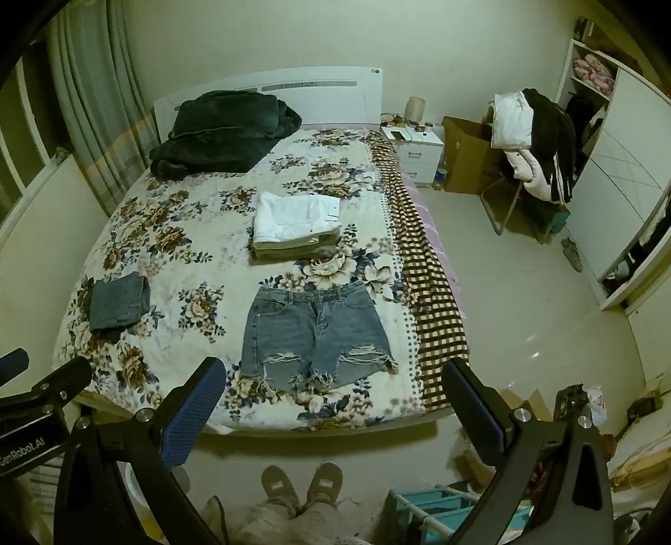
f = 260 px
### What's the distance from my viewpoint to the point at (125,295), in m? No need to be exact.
0.77m

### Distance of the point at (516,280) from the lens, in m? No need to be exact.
1.50m

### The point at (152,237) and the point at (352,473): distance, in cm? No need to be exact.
140cm

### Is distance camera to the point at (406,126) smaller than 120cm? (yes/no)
no

